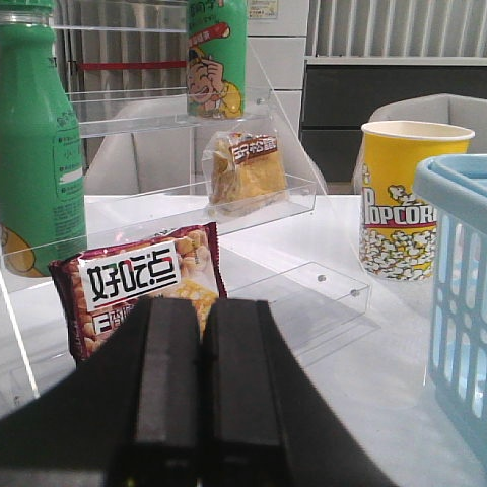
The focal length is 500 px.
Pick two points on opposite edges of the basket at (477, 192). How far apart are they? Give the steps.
True size ≈ 21.4 cm
Edges: (470, 155), (470, 446)
Size in the image = 446 - 155 = 291 px
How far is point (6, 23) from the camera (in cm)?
33.4
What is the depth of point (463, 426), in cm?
36.4
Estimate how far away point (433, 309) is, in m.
0.394
